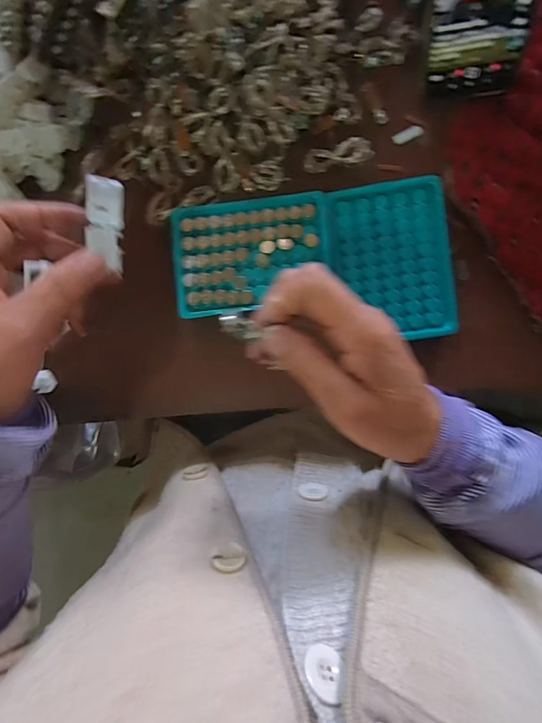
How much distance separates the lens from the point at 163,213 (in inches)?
12.98

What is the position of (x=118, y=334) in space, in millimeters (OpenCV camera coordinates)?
(-140, -25, 344)

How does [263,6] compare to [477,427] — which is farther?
[263,6]

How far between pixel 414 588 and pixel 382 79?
0.393m

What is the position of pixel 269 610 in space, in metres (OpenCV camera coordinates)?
(-0.001, 0.141, 0.213)

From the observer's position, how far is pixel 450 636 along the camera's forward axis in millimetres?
194

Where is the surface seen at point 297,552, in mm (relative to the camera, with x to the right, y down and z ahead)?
(18, 131, 256)

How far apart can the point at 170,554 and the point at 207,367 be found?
0.176 meters

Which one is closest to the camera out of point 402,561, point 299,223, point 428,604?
point 428,604

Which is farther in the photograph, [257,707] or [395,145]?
[395,145]

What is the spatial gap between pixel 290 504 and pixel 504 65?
1.315ft

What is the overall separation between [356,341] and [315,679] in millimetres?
169

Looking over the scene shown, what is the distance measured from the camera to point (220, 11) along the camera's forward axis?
0.953 feet

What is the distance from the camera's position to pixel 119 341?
1.131 feet

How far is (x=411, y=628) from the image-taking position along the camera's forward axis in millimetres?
198

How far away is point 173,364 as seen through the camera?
360 millimetres

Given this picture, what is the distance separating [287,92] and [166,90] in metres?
0.104

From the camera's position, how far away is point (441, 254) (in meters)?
0.312

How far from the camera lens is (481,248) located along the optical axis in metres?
0.322

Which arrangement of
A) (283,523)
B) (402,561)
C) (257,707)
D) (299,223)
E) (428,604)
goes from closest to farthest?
(257,707) < (428,604) < (402,561) < (283,523) < (299,223)

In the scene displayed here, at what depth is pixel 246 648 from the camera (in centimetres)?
19.2

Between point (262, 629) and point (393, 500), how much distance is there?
0.126 meters
